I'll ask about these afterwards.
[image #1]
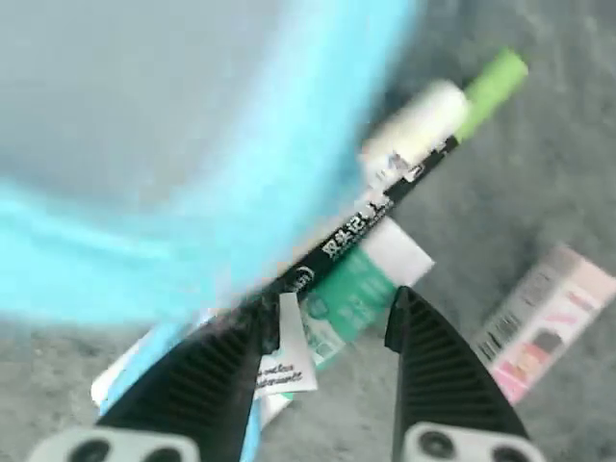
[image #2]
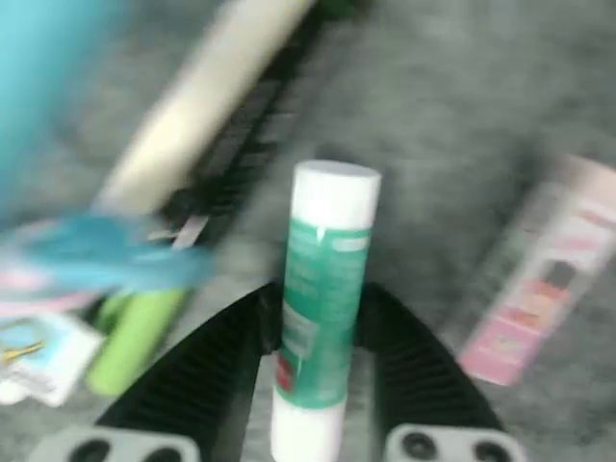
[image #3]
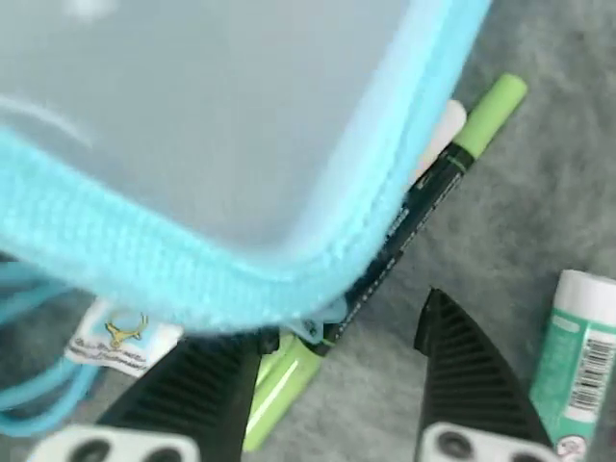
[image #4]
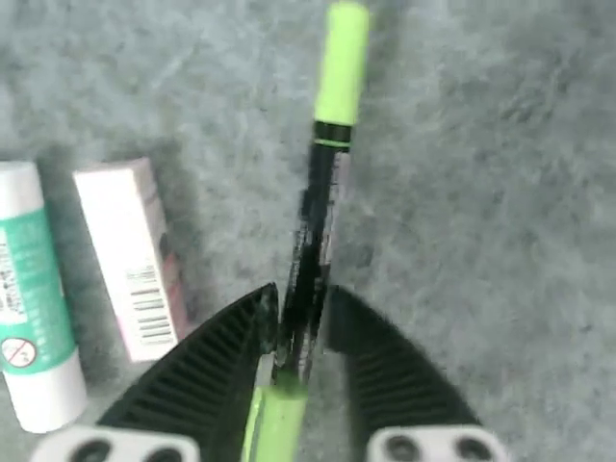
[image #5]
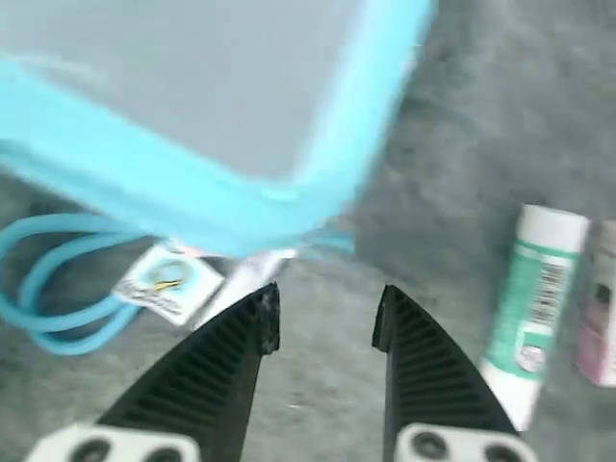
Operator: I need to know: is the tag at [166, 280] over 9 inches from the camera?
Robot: no
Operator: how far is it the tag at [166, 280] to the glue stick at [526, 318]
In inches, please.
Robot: 5.0
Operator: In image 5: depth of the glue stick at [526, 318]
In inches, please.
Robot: 5.9
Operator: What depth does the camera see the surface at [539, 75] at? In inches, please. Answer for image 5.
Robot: 5.9
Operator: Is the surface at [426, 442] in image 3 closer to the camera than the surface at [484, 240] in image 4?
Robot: yes
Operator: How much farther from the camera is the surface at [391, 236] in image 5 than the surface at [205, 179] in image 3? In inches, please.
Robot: 1.2
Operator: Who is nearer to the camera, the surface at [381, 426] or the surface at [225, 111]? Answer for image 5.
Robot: surface at [225, 111]
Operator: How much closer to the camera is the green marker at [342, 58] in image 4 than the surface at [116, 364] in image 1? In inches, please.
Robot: 1.3
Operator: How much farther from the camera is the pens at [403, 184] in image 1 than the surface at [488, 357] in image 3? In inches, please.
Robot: 1.0
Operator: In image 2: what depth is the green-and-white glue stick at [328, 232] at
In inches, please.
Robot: 3.9
